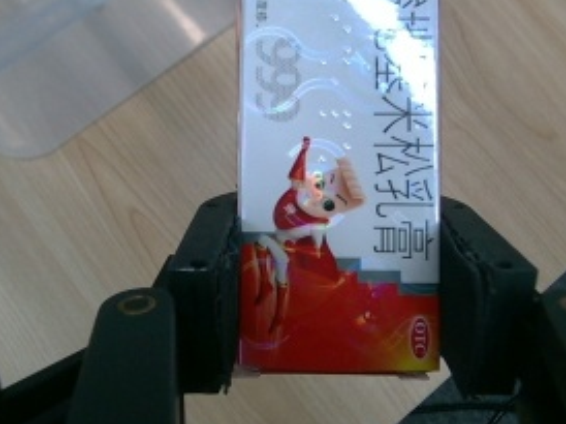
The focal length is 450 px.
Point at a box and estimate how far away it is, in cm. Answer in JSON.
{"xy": [337, 11], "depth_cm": 9.2}
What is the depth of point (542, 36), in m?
0.281
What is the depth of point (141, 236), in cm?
24.3
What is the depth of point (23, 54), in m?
0.252
